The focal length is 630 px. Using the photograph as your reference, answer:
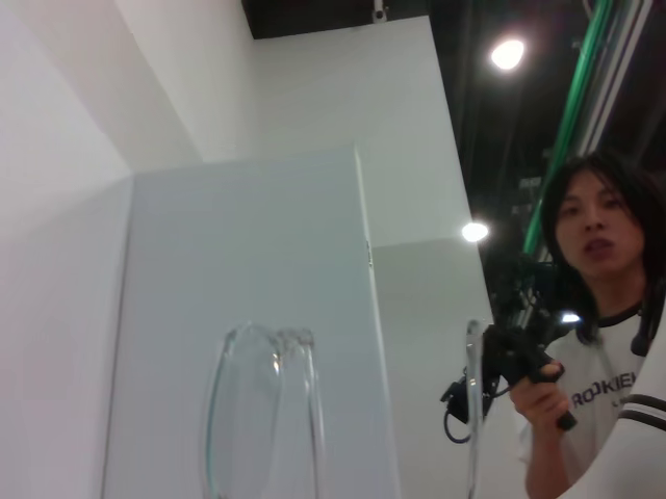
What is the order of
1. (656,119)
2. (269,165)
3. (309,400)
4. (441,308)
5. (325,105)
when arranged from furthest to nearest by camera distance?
(656,119) → (325,105) → (441,308) → (269,165) → (309,400)

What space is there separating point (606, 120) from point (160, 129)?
96.30 inches

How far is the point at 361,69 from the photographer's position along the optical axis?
8.029 ft

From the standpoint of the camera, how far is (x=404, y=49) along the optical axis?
2.48m

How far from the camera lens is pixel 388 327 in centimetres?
188.7

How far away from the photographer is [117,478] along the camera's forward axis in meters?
0.84

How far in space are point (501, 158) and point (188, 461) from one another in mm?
3787

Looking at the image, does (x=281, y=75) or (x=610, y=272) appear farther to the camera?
(x=281, y=75)

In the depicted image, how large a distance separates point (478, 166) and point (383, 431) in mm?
3784

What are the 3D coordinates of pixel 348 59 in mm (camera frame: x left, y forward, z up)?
(-85, 2483, 754)

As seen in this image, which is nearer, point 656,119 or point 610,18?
point 610,18

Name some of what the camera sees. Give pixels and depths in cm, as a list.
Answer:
- white panel (238, 312): 92.4 cm
- person (598, 343): 112.0 cm

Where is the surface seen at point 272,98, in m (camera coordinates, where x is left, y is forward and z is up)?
(0.207, 2.430, 0.592)

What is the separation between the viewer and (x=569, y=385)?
114.7 cm

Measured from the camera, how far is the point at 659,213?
1.07m

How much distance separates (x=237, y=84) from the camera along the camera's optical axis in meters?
2.13

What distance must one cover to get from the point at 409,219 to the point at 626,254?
102.0 centimetres

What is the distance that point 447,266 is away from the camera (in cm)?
196.1
